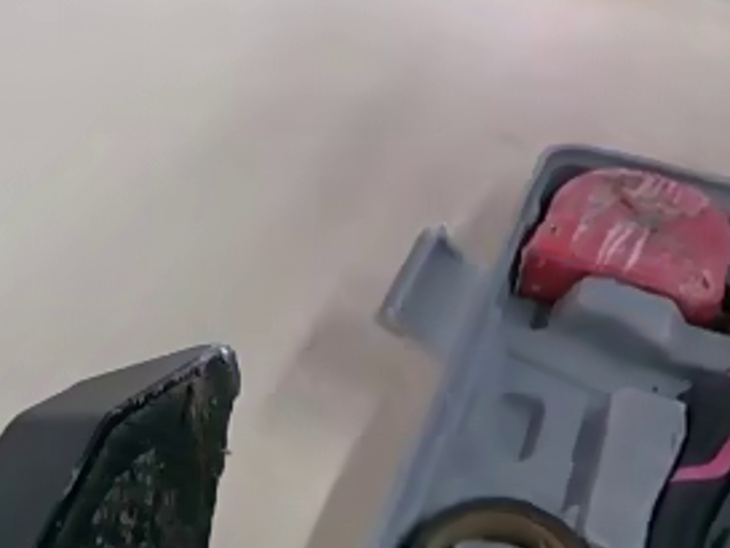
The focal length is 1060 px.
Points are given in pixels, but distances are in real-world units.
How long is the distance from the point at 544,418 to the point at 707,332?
0.06m

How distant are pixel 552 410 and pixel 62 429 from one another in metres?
0.20

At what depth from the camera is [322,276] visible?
343 millimetres

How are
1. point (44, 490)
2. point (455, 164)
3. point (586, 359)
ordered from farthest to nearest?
point (455, 164)
point (586, 359)
point (44, 490)

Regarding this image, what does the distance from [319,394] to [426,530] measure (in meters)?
0.09

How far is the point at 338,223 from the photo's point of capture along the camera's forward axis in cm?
36.3

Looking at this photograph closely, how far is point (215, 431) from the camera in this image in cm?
10.0

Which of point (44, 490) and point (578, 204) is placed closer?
point (44, 490)

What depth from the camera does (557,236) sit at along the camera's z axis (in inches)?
11.73

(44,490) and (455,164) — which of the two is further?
(455,164)

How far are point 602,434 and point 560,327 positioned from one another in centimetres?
4.3

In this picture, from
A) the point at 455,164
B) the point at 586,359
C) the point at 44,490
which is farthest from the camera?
the point at 455,164

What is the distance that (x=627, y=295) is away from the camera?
0.922 feet

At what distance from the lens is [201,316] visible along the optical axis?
1.073ft

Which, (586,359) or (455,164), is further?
(455,164)

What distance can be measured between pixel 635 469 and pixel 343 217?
0.16m

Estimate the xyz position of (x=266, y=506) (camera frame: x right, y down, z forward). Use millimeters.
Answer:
(-25, 60, 276)

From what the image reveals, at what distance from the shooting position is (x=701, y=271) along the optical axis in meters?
0.29

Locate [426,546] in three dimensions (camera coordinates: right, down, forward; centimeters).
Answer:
(1.3, 5.7, 21.8)

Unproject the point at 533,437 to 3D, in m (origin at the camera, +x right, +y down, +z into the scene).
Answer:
(0.042, 0.040, 0.257)

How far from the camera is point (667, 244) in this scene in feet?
0.98

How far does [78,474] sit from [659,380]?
0.22 metres

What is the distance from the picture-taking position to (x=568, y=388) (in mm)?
269
